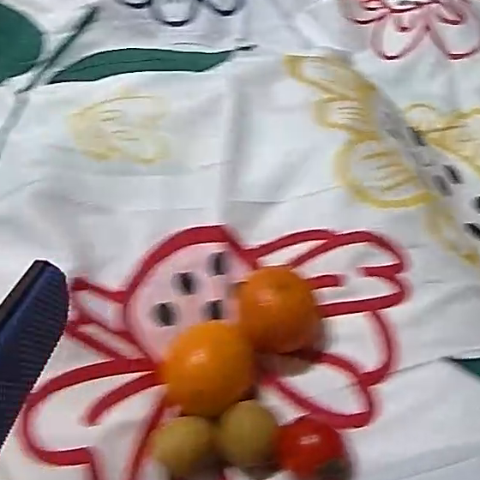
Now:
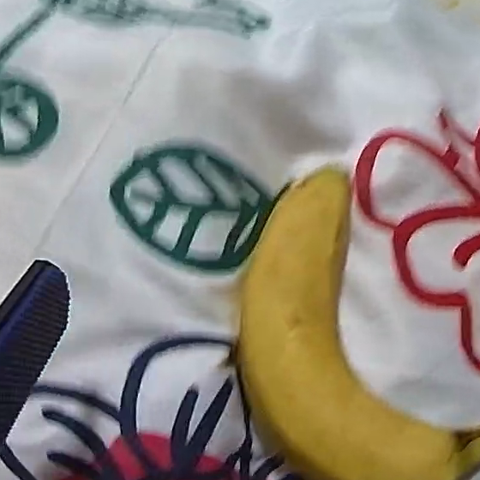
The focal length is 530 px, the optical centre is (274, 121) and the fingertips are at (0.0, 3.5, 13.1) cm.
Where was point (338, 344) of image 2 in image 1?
out of view
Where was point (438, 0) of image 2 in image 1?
[90, 154]
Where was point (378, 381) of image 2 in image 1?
out of view
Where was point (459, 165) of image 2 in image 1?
[85, 330]
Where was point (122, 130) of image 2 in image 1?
out of view
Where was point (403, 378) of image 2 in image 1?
out of view
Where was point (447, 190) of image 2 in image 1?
[78, 355]
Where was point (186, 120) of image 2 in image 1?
out of view
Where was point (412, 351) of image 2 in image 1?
out of view
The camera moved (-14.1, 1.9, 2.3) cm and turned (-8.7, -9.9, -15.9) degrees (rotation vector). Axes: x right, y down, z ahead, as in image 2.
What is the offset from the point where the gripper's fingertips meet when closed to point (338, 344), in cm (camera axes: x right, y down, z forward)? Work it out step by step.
Match in image 1: out of view, so can't triangulate
Estimated depth: about 14.5 cm
Right of the camera: about 1.9 cm
Down from the camera: about 6.5 cm
Offset = (right, down, depth) - fingertips = (1.9, 6.5, 14.5) - (0.0, 3.5, 13.1) = (1.9, 3.0, 1.4) cm
Between the fingers? no
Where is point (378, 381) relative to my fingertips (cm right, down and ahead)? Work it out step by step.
Match in image 1: out of view, so can't triangulate
Estimated depth: about 15.1 cm
Right of the camera: about 3.3 cm
Down from the camera: about 8.2 cm
Offset = (right, down, depth) - fingertips = (3.3, 8.2, 15.1) - (0.0, 3.5, 13.1) = (3.3, 4.7, 2.0) cm
Between the fingers? no
